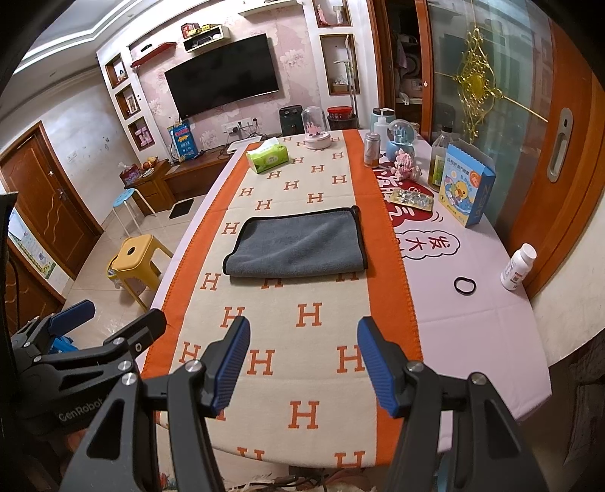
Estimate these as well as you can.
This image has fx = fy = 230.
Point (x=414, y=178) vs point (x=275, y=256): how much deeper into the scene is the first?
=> approx. 137 millimeters
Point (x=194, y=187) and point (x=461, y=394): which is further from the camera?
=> point (x=194, y=187)
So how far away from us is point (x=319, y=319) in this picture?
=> approx. 398 millimeters
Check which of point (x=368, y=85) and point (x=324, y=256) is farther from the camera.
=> point (x=368, y=85)
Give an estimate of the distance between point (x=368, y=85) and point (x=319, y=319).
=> approx. 2081 millimeters
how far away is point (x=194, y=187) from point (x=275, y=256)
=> approx. 2212 millimeters
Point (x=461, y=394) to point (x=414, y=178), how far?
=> approx. 679 millimeters
